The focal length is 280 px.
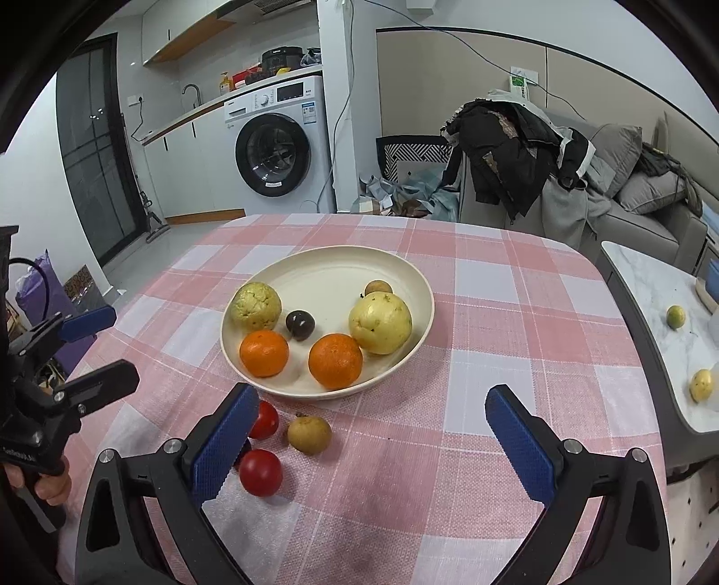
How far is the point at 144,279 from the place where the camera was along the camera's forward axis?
123.1 centimetres

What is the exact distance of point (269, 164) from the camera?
1.307 m

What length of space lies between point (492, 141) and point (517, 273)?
0.702 m

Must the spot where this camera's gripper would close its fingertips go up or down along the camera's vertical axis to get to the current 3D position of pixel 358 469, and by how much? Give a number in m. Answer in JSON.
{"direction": "down", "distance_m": 0.063}

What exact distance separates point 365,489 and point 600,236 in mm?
1192

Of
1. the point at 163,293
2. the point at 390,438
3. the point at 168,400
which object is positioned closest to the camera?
the point at 390,438

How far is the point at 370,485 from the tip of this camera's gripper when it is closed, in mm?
72

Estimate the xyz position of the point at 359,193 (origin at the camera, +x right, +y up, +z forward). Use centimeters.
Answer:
(-6.6, 57.9, 127.8)

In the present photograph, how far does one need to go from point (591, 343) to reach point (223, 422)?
0.296m

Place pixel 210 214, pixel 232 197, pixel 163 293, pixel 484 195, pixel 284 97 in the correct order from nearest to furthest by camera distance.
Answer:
pixel 163 293, pixel 484 195, pixel 284 97, pixel 232 197, pixel 210 214

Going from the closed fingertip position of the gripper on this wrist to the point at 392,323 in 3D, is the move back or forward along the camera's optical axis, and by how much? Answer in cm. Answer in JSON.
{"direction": "forward", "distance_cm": 5.7}

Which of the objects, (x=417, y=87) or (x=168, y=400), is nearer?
(x=168, y=400)

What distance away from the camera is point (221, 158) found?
1315 millimetres

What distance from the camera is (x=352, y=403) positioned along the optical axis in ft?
0.624

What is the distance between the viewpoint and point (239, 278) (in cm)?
32.5

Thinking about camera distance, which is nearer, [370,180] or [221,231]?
[221,231]

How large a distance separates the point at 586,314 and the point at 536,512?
21.6 centimetres

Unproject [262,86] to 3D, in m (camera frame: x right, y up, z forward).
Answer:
(-0.554, 1.123, 0.952)

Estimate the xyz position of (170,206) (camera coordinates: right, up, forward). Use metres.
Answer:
(-1.648, 0.849, 1.670)

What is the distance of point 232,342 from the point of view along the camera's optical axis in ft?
0.717

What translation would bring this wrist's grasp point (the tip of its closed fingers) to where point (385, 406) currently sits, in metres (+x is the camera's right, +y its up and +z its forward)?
(0.008, -0.031, 0.057)

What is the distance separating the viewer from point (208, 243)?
16.56 inches

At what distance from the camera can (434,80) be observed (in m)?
1.145

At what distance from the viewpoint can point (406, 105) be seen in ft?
4.263

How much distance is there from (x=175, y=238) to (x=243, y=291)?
1973 mm

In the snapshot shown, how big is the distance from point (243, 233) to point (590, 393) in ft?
1.728
